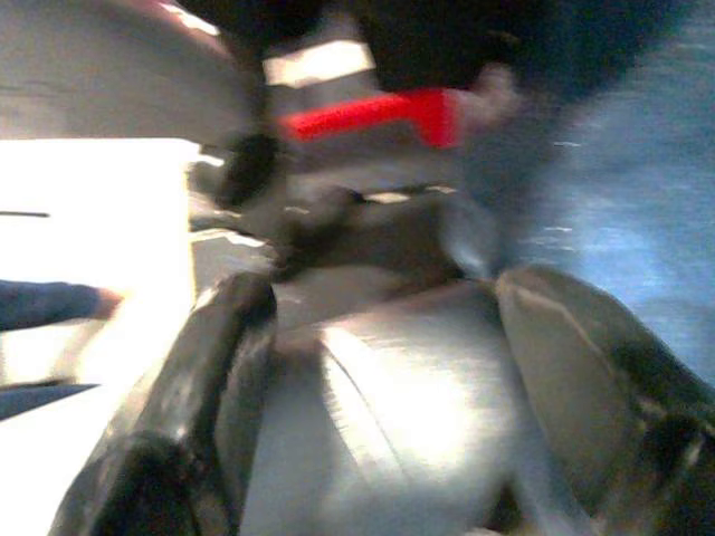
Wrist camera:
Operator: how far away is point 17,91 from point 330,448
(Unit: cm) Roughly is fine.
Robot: 20
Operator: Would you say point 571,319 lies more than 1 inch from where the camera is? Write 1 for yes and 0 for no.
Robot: 1
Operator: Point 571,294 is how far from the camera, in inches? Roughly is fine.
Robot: 3
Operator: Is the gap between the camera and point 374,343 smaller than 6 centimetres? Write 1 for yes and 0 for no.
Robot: 0
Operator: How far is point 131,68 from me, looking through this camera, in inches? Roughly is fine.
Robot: 8
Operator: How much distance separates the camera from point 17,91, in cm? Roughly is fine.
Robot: 19
